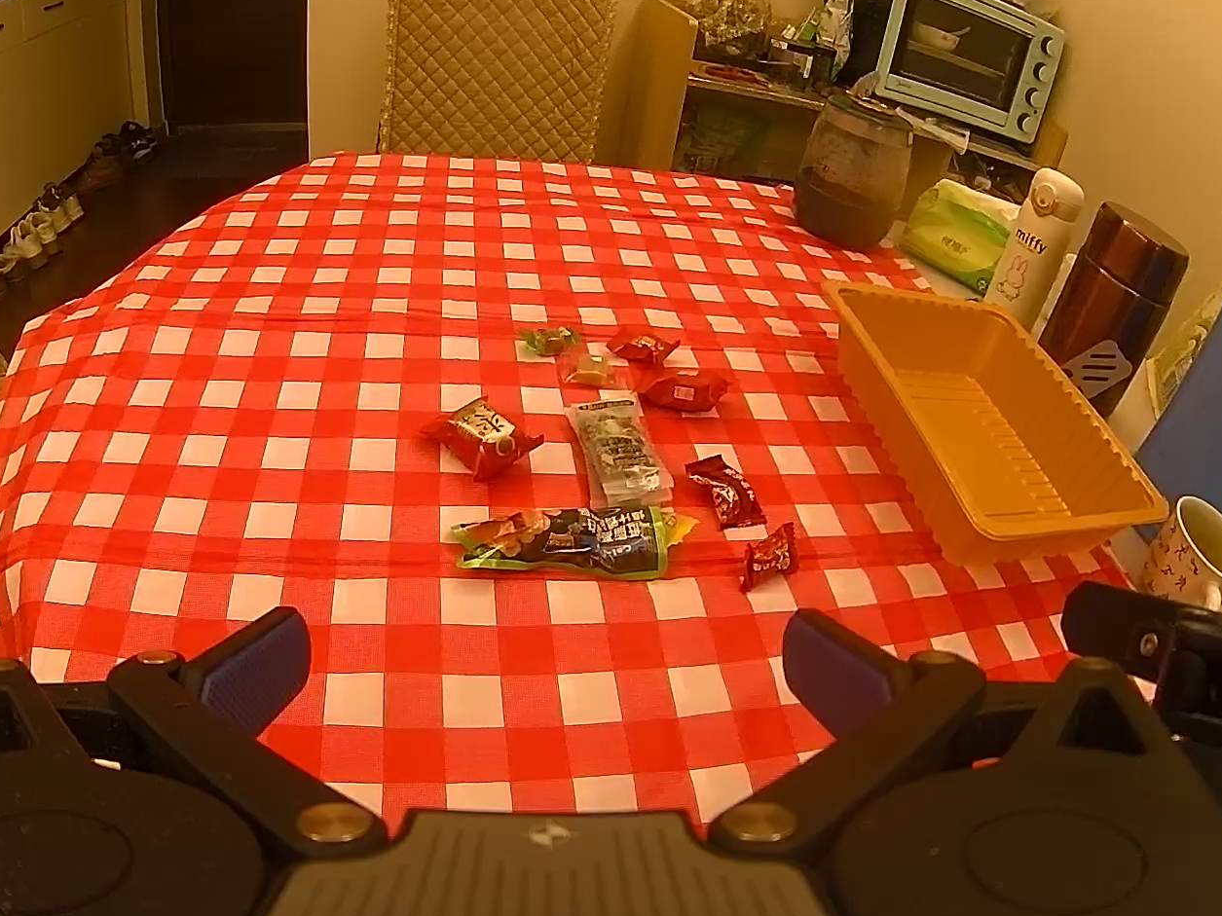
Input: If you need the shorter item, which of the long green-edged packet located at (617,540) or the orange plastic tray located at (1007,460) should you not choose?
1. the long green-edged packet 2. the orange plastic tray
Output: 2.
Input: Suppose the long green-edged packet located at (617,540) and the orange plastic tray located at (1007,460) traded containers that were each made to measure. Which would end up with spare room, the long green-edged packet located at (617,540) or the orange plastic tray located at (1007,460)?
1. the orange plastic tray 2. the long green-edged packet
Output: 2.
